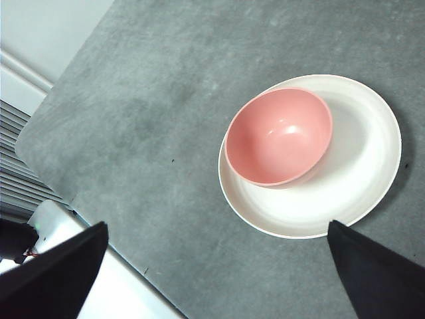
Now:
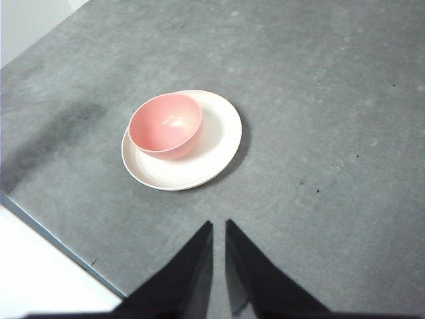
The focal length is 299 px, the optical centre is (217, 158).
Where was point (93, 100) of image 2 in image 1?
[134, 94]
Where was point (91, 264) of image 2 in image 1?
[144, 273]
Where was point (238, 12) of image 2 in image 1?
out of view
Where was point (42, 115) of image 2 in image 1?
[92, 119]
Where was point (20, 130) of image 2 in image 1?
[76, 138]
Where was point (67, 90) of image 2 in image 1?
[111, 89]
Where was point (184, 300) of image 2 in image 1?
on the gripper
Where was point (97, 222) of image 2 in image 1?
[146, 227]
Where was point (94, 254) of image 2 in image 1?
[146, 262]
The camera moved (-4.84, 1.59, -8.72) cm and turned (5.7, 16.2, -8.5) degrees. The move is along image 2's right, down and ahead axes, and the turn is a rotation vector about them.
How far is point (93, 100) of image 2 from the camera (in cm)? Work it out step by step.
In image 1: (134, 94)
Lens distortion: small
With the camera's turn undone = (134, 94) rotated by (-5.7, -16.2, 8.5) degrees = (45, 99)
Parallax in x = 45 − 93 = -48 px
Pixels from centre = 45 − 217 = -172 px
Depth = (focal length × move right − pixels from centre × move ahead) ÷ parallax = (299 × (-4.84) − (-172) × (-8.72)) ÷ (-48) = (-1447.16 − 1499.84) ÷ (-48) = -2947 ÷ (-48) = 61.4 cm
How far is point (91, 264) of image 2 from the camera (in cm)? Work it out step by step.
In image 1: (144, 273)
Lens distortion: small
With the camera's turn undone = (144, 273) rotated by (-5.7, -16.2, 8.5) degrees = (16, 306)
Parallax in x = 16 − 91 = -75 px
Pixels from centre = 16 − 217 = -201 px
Depth = (focal length × move right − pixels from centre × move ahead) ÷ parallax = (299 × (-4.84) − (-201) × (-8.72)) ÷ (-75) = (-1447.16 − 1752.72) ÷ (-75) = -3199.88 ÷ (-75) = 42.7 cm
